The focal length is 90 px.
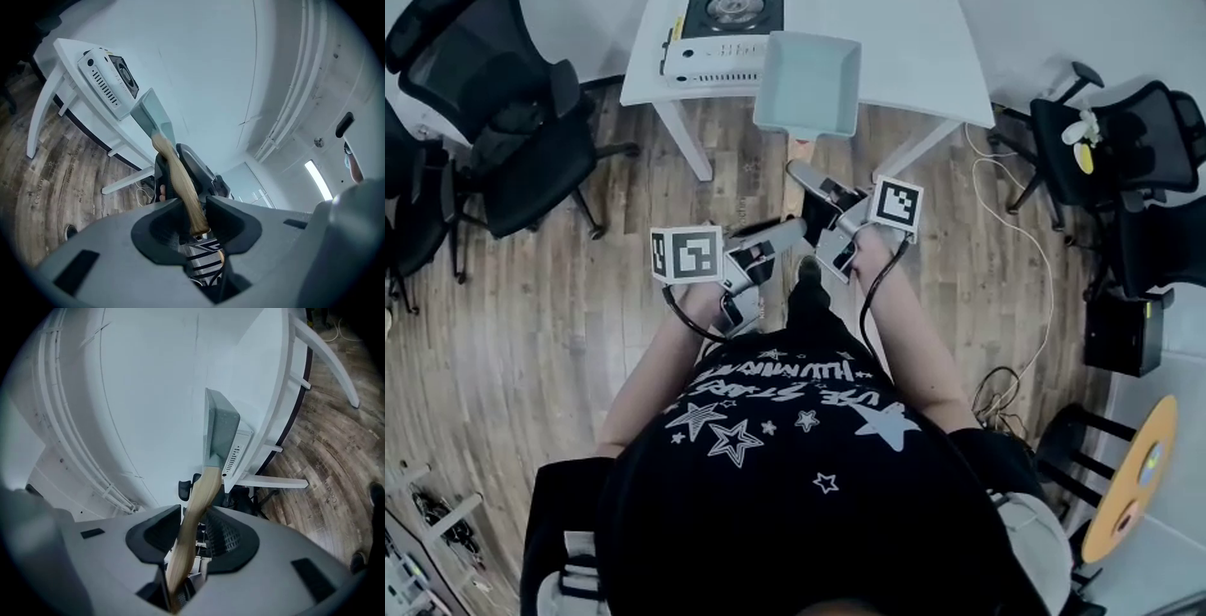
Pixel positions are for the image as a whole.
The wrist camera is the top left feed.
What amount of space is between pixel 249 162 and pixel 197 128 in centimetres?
215.0

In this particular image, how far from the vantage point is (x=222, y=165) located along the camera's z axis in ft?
8.86

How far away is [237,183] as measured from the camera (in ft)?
7.67

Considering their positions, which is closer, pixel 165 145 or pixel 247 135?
pixel 165 145

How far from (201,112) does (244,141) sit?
5.380ft

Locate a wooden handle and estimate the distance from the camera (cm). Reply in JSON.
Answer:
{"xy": [181, 181], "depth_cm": 10.3}

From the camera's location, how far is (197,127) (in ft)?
4.13

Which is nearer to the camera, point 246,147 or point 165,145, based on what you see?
point 165,145

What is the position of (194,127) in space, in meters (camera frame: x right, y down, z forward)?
(0.020, -0.367, 1.234)

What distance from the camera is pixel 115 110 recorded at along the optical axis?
0.810ft

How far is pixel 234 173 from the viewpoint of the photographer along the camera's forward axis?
2488 mm

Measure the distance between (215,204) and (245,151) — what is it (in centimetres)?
308.4

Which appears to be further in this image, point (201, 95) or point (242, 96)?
point (242, 96)

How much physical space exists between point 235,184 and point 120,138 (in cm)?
268.3

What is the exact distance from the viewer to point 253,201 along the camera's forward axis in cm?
197.9

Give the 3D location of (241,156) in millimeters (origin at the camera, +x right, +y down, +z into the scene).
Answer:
(1517, 101, 2651)

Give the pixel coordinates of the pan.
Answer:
[151, 117]

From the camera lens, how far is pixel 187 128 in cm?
120.3

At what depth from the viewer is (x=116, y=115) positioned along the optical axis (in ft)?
0.87
